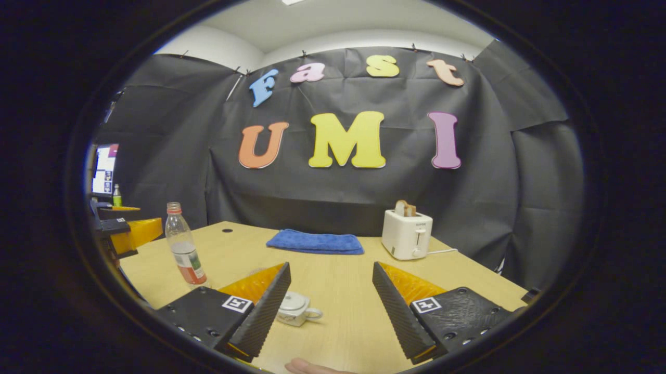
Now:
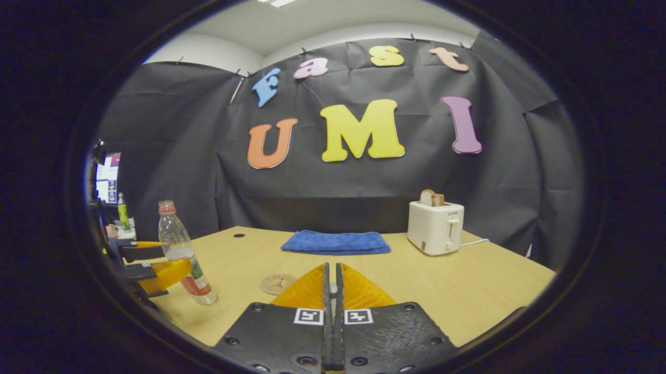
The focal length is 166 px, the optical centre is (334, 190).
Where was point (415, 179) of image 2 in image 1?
[393, 190]
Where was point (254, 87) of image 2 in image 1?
[251, 86]
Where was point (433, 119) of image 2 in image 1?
[417, 134]
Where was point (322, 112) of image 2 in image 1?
[313, 119]
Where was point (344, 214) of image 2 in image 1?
[324, 217]
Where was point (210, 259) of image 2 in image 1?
[202, 251]
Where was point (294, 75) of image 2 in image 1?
[291, 78]
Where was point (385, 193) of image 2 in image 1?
[363, 200]
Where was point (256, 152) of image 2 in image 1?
[247, 152]
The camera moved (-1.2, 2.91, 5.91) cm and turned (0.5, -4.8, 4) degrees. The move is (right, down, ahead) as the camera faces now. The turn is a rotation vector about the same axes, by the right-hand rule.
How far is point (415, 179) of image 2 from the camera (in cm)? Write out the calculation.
In image 1: (393, 190)
Lens distortion: too large to triangulate
Estimated depth ≈ 56.9 cm
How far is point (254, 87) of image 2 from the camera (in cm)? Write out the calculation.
In image 1: (251, 86)
Lens distortion: too large to triangulate
Estimated depth ≈ 90.9 cm
